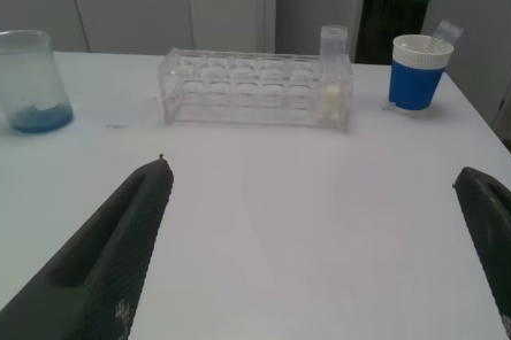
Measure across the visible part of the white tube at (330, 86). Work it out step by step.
Real size ≈ 11.2 cm
Endpoints: (329, 121), (334, 25)
Apparent size = √((334 - 329)² + (121 - 25)²) = 96 px
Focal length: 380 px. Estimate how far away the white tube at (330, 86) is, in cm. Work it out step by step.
Distance = focal length × real size / apparent size = 380 × 11.2 / 96 = 44.3 cm
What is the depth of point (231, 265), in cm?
31.0
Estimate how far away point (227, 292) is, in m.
0.291
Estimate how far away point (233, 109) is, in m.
0.476
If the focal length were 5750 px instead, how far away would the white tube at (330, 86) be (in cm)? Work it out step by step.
Distance = focal length × real size / apparent size = 5750 × 11.2 / 96 = 670.8 cm
